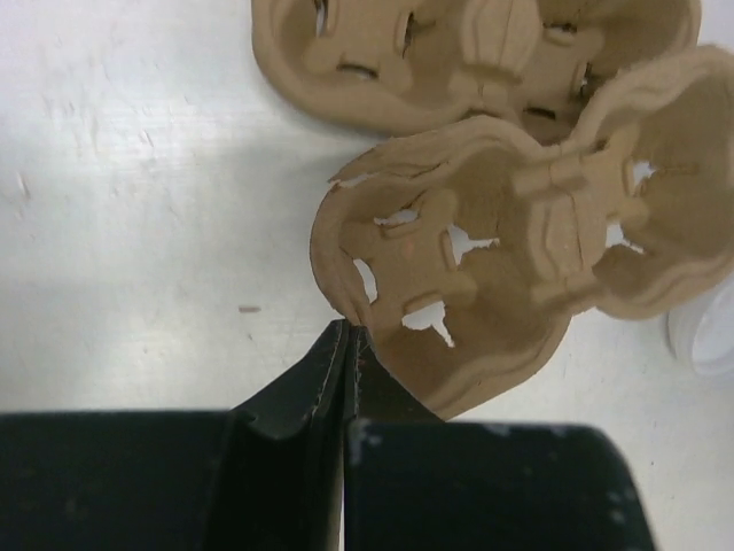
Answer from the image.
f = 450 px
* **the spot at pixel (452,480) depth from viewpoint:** 3.0 cm
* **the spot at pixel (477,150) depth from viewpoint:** 16.5 cm
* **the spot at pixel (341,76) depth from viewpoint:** 20.8 cm
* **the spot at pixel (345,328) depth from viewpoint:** 13.7 cm
